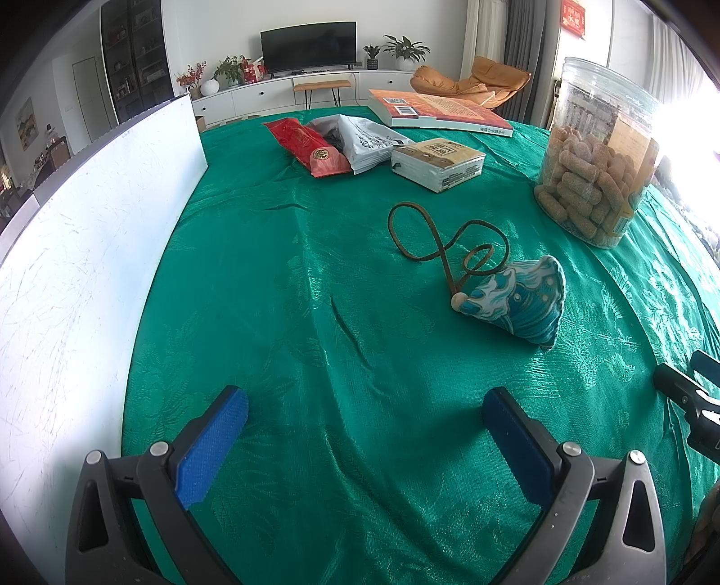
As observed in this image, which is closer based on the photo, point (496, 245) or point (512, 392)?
point (512, 392)

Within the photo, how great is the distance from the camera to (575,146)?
16.6cm

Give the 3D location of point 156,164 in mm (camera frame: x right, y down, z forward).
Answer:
(-181, -128, 165)

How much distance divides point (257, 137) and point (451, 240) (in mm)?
344

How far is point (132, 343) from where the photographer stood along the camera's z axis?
0.136 meters

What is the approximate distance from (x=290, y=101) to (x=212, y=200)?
9.250 ft

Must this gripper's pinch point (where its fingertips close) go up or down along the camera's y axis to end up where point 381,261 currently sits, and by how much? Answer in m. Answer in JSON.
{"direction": "up", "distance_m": 0.067}

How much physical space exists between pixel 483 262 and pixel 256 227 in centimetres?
17.2

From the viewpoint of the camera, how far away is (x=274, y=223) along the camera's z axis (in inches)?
7.98

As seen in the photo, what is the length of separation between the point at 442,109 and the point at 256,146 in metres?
0.300

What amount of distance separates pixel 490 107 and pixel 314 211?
2323mm

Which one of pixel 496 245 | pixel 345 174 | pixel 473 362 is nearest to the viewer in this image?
pixel 473 362

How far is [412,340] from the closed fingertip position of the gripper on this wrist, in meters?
0.035

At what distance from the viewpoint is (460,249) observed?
18.5 cm

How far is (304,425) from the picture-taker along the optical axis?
0.386 feet

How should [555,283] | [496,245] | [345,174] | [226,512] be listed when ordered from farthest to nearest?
[345,174], [496,245], [555,283], [226,512]

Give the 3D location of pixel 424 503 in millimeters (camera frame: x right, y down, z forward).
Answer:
(26, 83, 96)

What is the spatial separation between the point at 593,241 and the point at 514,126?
0.395 metres

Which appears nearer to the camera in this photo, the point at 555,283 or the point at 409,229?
the point at 555,283

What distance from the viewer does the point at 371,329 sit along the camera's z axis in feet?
0.485

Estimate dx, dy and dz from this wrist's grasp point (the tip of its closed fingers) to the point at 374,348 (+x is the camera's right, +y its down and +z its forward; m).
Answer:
(0.006, -0.015, 0.010)

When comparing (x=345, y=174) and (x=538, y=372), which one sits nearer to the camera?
(x=538, y=372)

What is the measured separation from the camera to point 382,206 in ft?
0.703

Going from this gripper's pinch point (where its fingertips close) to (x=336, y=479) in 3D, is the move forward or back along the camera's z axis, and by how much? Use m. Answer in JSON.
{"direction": "back", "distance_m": 0.027}

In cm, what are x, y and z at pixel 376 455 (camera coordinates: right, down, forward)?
(0.5, 6.3, 11.0)

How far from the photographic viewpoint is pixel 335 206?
0.214 meters

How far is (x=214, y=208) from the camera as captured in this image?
222 mm
